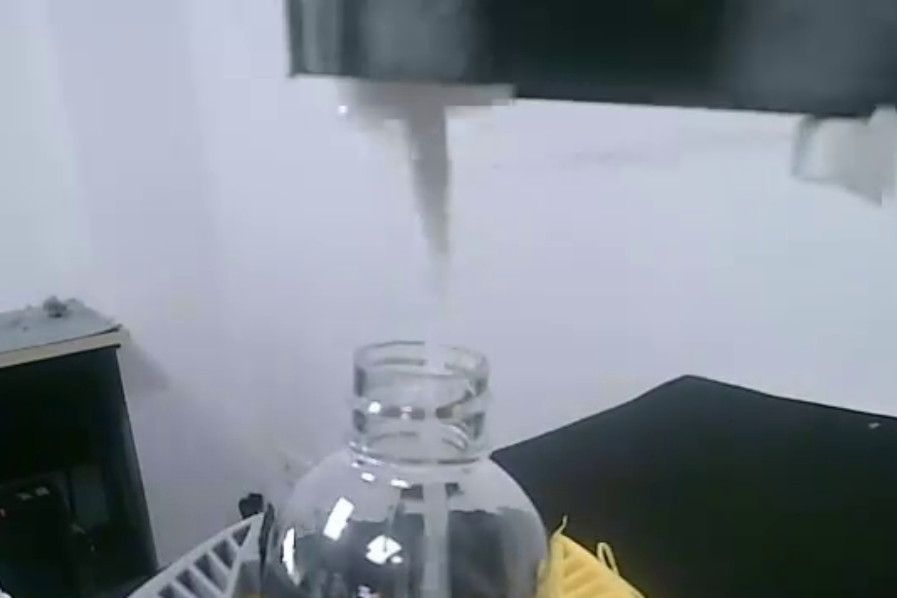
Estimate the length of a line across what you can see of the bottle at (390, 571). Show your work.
Physical span ≈ 4.2 cm
Edge pixels: (262, 571), (546, 571)
Span in pixels = 546 - 262 = 284 px
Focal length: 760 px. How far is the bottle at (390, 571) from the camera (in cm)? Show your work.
Distance = focal length * physical span / span in pixels = 760 * 4.2 / 284 = 11.2 cm
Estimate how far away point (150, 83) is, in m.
1.351
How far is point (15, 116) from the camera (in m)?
1.442
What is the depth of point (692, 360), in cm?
73.8
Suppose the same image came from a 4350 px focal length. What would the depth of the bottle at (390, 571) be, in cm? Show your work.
Distance = focal length * physical span / span in pixels = 4350 * 4.2 / 284 = 64.3 cm
